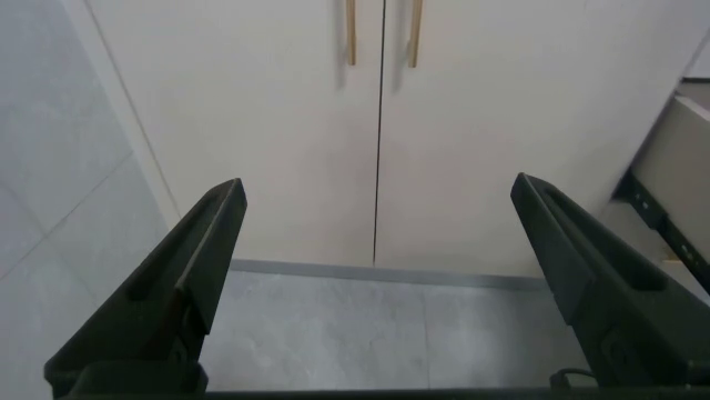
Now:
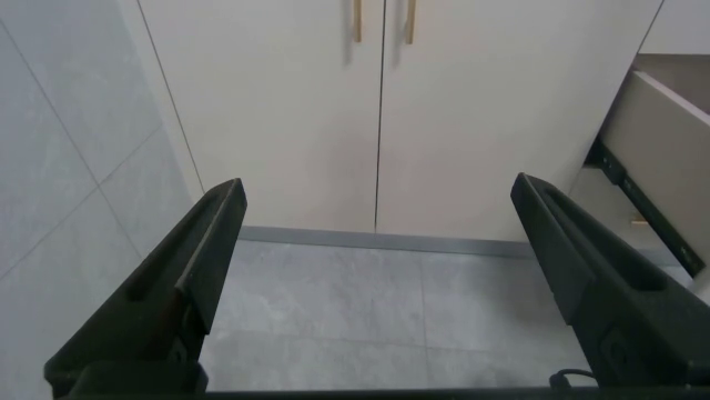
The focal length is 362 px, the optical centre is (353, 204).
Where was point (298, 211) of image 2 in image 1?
[288, 245]
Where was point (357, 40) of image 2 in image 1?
[351, 63]
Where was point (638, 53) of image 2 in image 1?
[685, 77]
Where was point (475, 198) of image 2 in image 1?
[486, 233]
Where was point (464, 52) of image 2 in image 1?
[477, 76]
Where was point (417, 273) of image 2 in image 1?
[420, 310]
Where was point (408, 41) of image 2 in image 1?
[412, 64]
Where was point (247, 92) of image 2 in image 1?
[226, 119]
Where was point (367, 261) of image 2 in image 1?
[365, 295]
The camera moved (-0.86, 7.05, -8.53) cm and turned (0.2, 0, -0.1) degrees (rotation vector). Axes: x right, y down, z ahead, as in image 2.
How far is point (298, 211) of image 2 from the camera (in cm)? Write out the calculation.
Match in image 1: (288, 245)
Lens distortion: small
Without the rotation = (288, 245) rotated by (-0.2, 0, 0.1) degrees = (288, 246)
Shift in y = 246 - 211 = 35 px
Pixels from centre = 246 - 204 = 42 px
Depth = (focal length * move down - pixels from centre * move ahead) / shift = (362 * 7.05 - 42 * (-8.53)) / 35 = (2552.1 - (-358.26)) / 35 = 2910.36 / 35 = 83.2 cm
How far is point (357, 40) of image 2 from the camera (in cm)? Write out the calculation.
Match in image 1: (351, 63)
Lens distortion: small
Without the rotation = (351, 63) rotated by (-0.2, 0, 0.1) degrees = (351, 64)
Shift in y = 64 - 40 = 24 px
Pixels from centre = 64 - 204 = -140 px
Depth = (focal length * move down - pixels from centre * move ahead) / shift = (362 * 7.05 - (-140) * (-8.53)) / 24 = (2552.1 - 1194.2) / 24 = 1357.9 / 24 = 56.6 cm
